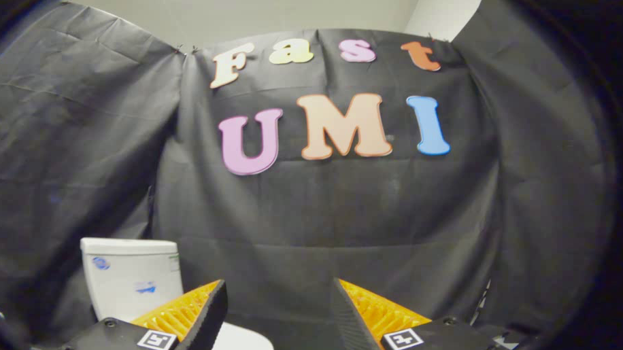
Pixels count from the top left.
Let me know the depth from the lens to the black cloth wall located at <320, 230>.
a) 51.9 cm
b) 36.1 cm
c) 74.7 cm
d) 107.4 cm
c) 74.7 cm

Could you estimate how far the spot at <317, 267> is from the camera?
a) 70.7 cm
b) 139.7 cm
a) 70.7 cm

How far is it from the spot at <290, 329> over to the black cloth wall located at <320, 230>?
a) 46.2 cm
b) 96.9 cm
a) 46.2 cm

